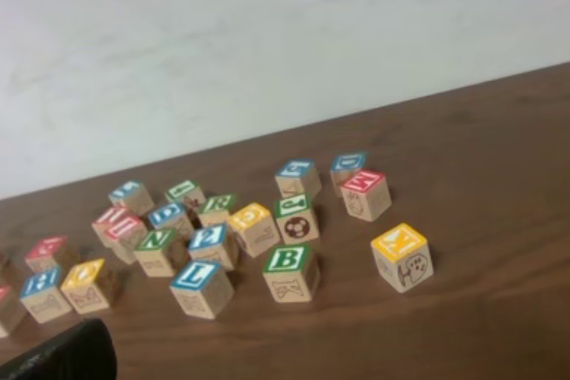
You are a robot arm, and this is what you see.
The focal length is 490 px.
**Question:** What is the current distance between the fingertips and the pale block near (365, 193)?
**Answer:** My estimate: 0.307 m.

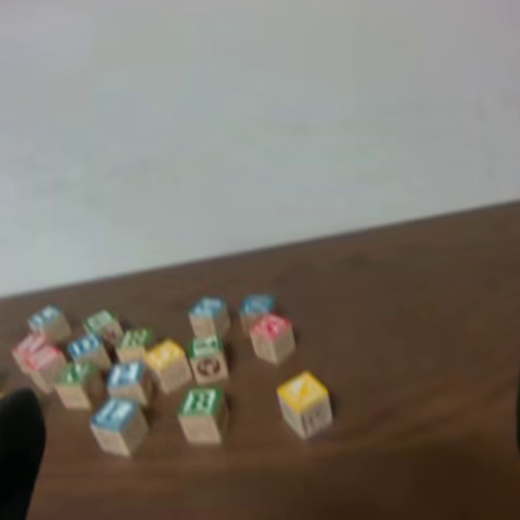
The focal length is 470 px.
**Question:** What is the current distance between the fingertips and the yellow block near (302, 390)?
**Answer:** My estimate: 0.271 m.

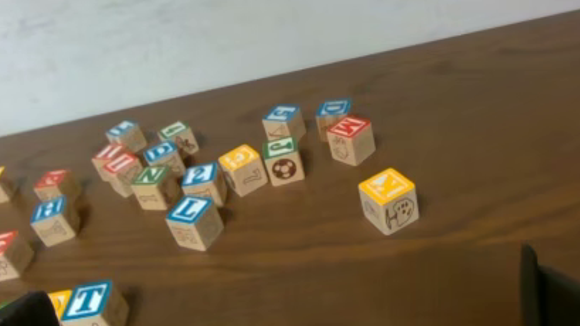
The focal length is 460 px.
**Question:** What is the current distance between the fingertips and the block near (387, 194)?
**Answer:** My estimate: 0.234 m.

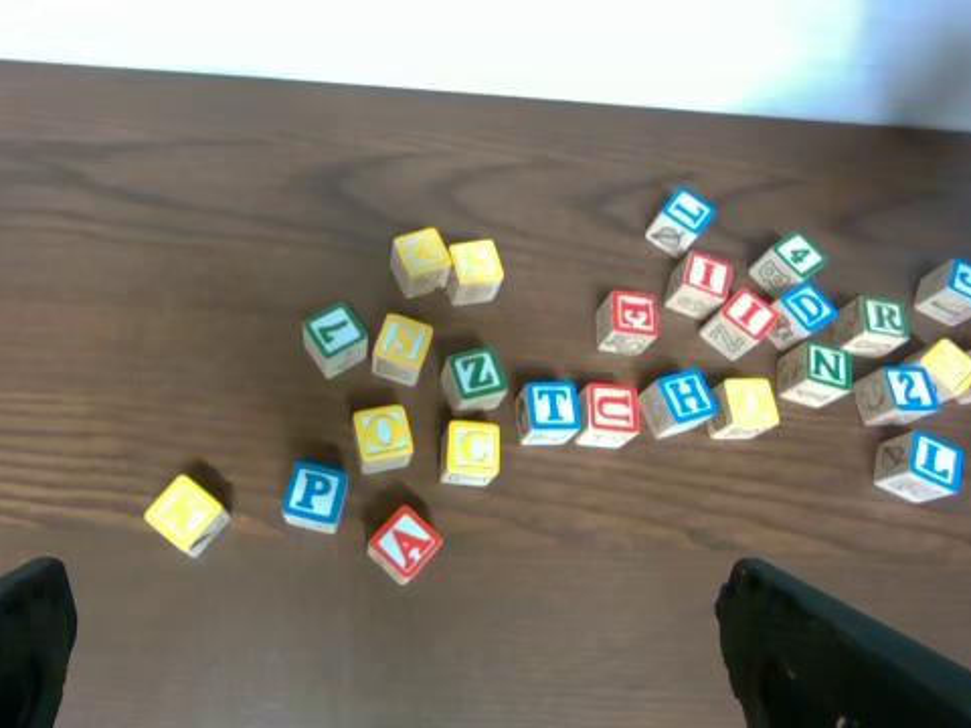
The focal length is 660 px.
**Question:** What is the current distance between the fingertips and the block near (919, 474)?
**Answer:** My estimate: 0.433 m.

